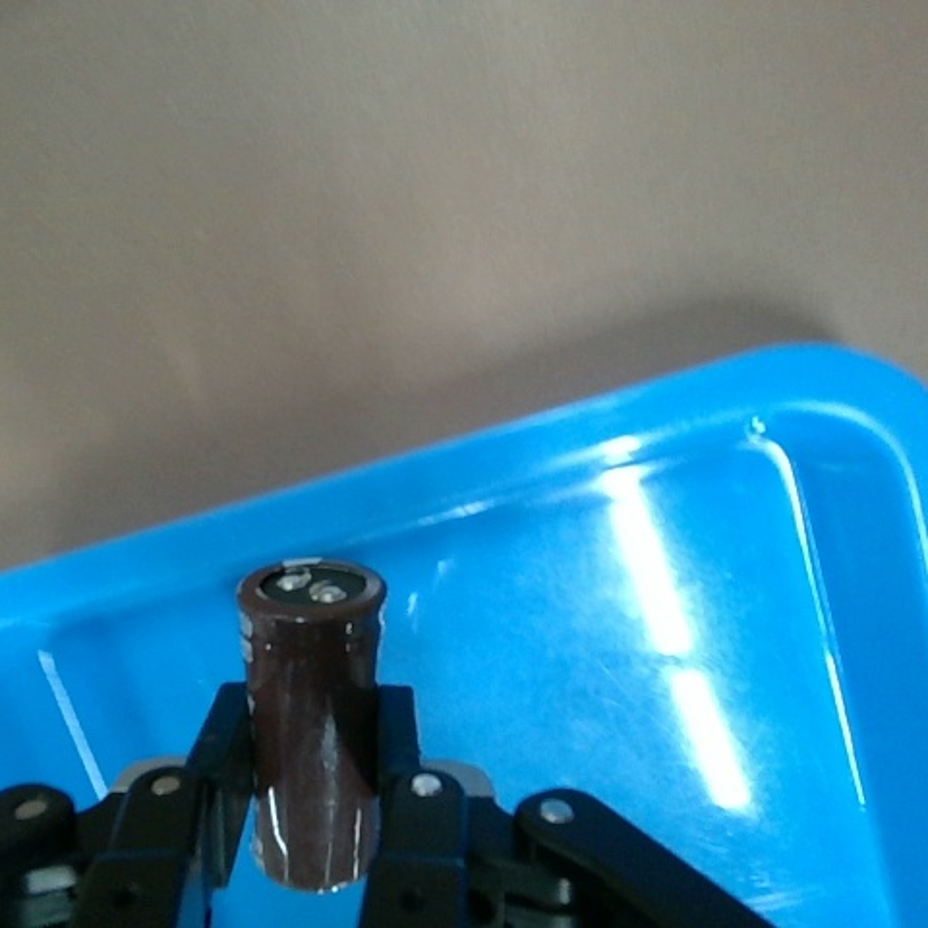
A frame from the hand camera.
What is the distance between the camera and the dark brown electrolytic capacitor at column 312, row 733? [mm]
~141 millimeters
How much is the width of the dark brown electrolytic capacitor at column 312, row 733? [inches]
~1.0 inches
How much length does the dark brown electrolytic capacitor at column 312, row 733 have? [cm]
~6.6 centimeters
